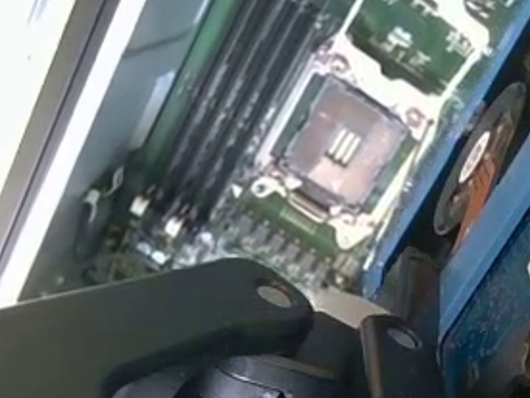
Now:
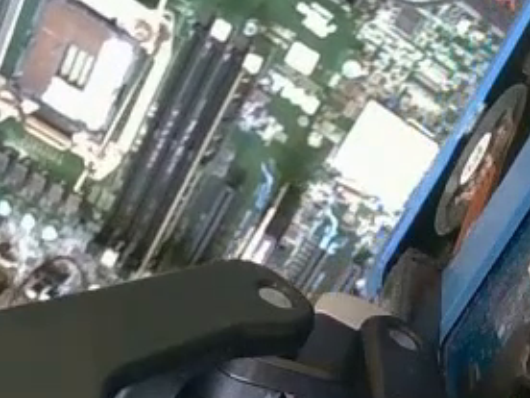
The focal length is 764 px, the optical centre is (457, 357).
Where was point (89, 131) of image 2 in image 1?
[346, 205]
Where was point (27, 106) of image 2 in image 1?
[292, 183]
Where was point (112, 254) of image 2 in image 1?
hidden
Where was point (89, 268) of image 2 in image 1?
hidden
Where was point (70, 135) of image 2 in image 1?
[327, 208]
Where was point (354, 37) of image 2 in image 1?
out of view
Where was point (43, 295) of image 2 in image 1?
hidden
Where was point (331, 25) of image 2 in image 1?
out of view
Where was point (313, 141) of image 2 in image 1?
out of view
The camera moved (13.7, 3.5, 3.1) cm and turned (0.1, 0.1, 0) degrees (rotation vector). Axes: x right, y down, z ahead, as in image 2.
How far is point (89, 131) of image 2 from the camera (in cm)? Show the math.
Match in image 1: (346, 205)
Lens distortion: small
With the camera's turn undone = (346, 205) rotated by (-0.1, -0.1, 0) degrees = (345, 206)
Disparity in x = 345 - 89 = 256 px
Pixels from centre = 345 - 457 = -112 px
Depth = (focal length · move right - pixels from centre · move ahead) / disparity = (764 · 13.7 - (-112) · 3.1) / 256 = (10466.8 - (-347.2)) / 256 = 10814 / 256 = 42.2 cm
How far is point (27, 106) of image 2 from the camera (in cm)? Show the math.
Match in image 1: (292, 183)
Lens distortion: too large to triangulate
Estimated depth ≈ 40.8 cm
